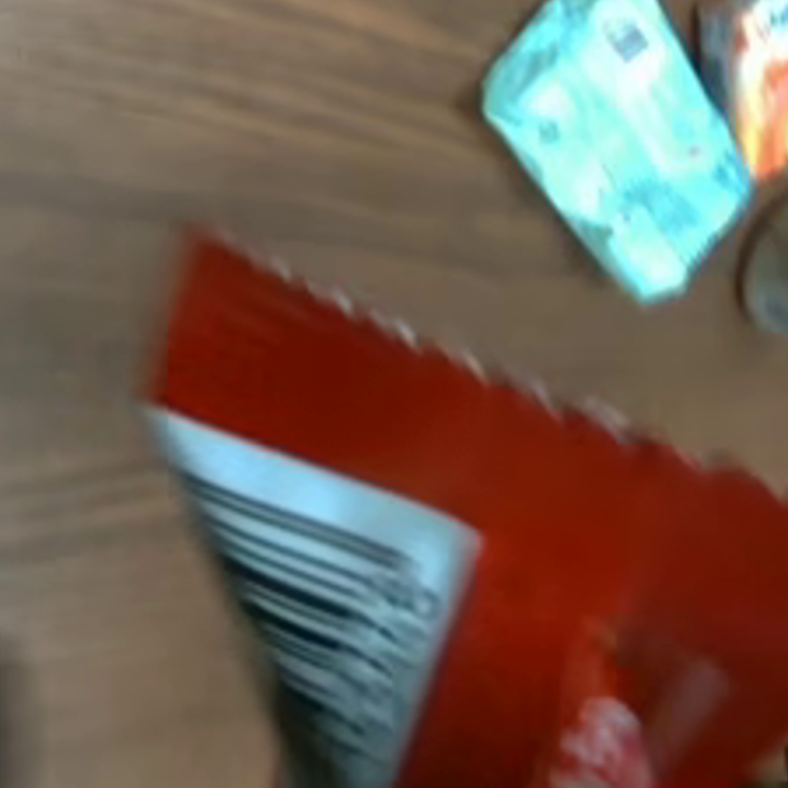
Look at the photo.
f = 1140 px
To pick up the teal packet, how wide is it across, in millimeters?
73 mm.
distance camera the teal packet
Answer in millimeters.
412 mm.
